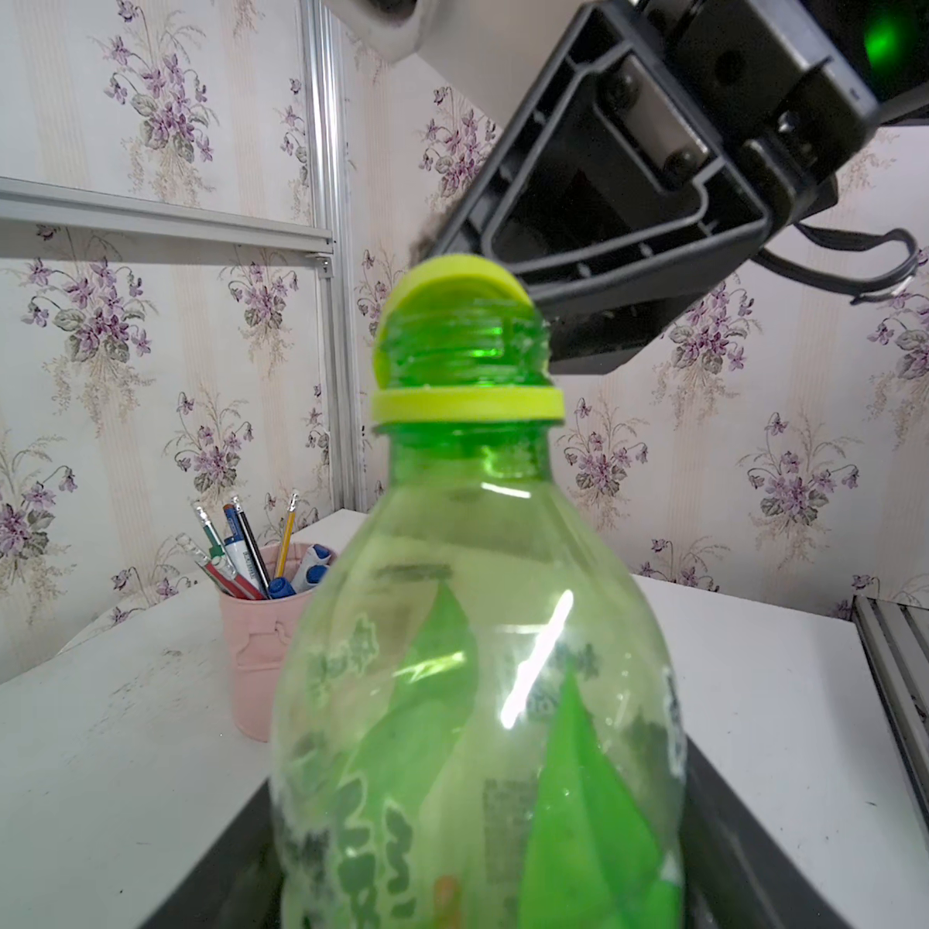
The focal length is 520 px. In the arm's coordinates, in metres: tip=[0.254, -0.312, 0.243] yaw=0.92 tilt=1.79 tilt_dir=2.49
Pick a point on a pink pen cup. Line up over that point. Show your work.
Pink pen cup: pixel (258, 643)
Where the gripper would land: (495, 753)
Gap right in the picture ≈ -0.167 m
Gap up in the picture ≈ 0.252 m
Picture right, in the arm's axes = (cos(yaw), sin(yaw)) = (cos(0.92), sin(0.92)) = (0.606, 0.796)
Picture up, in the arm's axes = (-sin(yaw), cos(yaw)) = (-0.796, 0.606)
Move = gap right · picture right + gap up · picture up = -0.167 · (0.606, 0.796) + 0.252 · (-0.796, 0.606) = (-0.302, 0.020) m
New position = tip + move = (0.254, -0.312) + (-0.302, 0.020) = (-0.048, -0.292) m
Distance to move = √((-0.302)² + 0.020²) = 0.303 m
Already lined up (within 0.02 m)? 0.303 ≥ 0.02, so no
